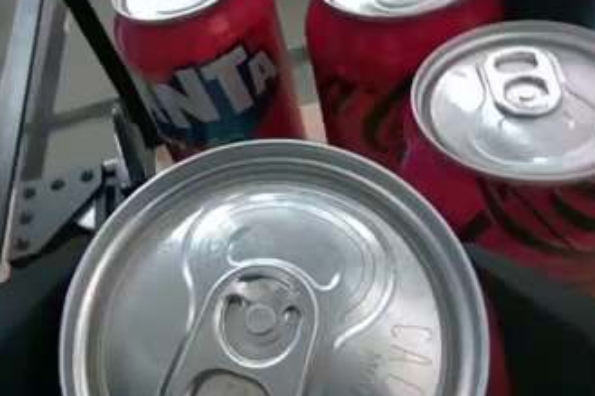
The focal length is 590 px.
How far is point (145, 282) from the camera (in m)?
0.08
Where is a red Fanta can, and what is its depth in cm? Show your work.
Location: (190, 38)
Edge pixels: (127, 64), (281, 29)
Size in the image = √((281 - 127)² + (64 - 29)²) = 158 px
True size ≈ 5.9 cm
Depth = focal length × true size / size in the image = 590 × 5.9 / 158 = 22.0 cm
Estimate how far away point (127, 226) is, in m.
0.09
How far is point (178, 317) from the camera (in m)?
0.08
